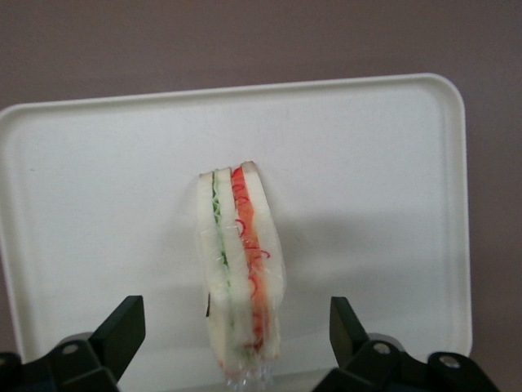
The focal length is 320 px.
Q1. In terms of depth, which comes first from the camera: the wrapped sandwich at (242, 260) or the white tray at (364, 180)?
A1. The wrapped sandwich

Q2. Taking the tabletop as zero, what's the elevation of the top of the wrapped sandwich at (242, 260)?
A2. 0.092 m

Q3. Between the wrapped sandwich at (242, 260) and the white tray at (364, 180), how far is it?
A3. 0.139 m

